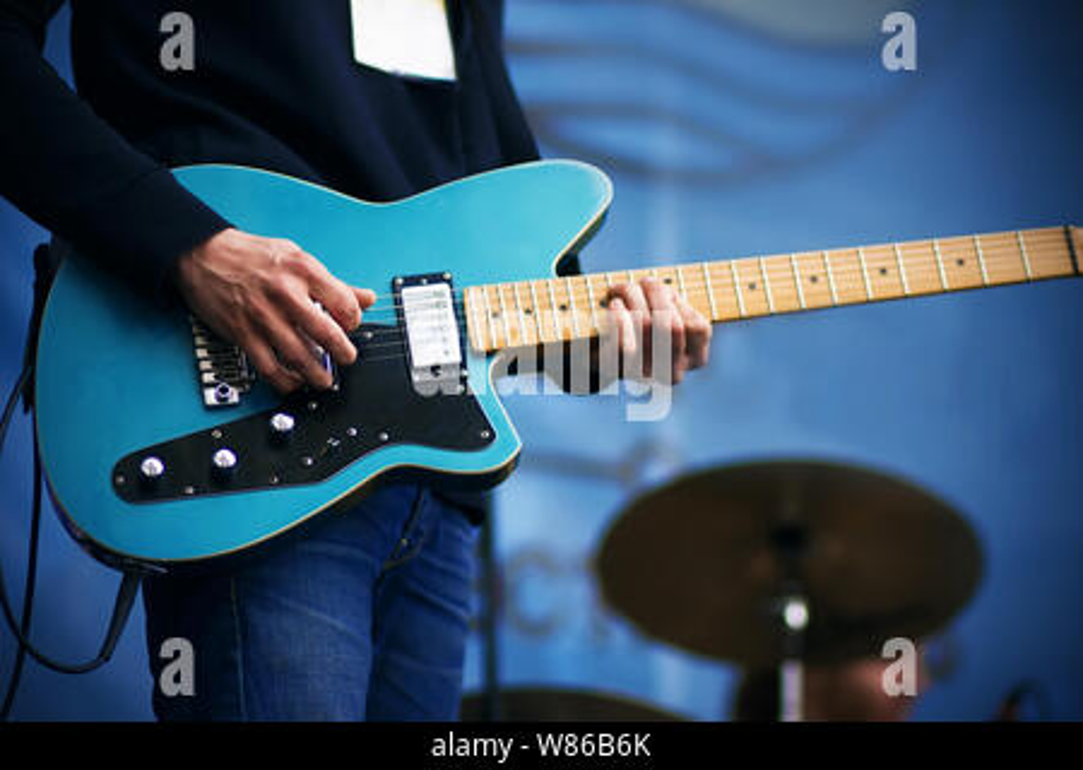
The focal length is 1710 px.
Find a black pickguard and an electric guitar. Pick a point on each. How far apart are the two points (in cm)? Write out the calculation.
Black pickguard: pixel (316, 431), depth ≈ 127.5 cm
Electric guitar: pixel (419, 350), depth ≈ 132.2 cm
Gap in the image plane ≈ 9.6 cm
Depth gap = 132.2 - 127.5 = 4.7 cm
Distance = √(gap in the image plane² + depth gap²) = √(9.6² + 4.7²) = 10.7 cm
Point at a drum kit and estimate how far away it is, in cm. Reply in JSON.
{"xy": [776, 576], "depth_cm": 197.9}
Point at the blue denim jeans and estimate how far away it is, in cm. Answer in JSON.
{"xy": [328, 619], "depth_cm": 123.0}
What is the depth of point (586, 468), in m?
2.292
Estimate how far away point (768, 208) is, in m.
2.336
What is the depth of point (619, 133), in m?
2.309
